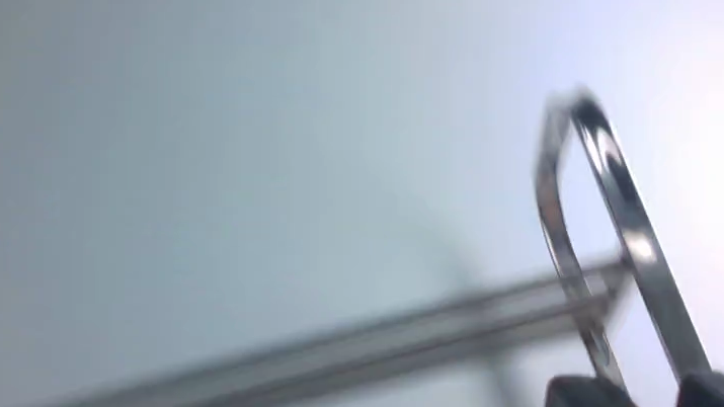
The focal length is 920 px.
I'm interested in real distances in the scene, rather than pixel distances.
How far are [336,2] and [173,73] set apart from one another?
0.696 feet

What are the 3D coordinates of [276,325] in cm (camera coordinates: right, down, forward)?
(-8.7, 12.5, 93.3)

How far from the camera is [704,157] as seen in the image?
3.293ft

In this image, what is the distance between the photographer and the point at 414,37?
3.544 feet

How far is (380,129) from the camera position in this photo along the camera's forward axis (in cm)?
102.9

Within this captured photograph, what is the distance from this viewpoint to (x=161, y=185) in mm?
1009

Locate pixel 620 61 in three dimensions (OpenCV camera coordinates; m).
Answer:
(0.282, -0.156, 1.059)

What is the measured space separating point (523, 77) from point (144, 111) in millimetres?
431

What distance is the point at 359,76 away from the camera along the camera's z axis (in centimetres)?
106.0

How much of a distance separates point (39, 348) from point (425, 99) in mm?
501

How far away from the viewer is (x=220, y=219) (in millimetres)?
988

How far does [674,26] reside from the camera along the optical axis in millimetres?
1075

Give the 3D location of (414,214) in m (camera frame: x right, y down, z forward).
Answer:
(0.055, 0.011, 0.985)

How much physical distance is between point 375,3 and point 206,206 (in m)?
0.321

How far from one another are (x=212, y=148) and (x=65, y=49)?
0.785 ft

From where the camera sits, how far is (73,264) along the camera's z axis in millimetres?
971

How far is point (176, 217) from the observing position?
3.250 feet

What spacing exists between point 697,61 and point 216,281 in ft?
1.884
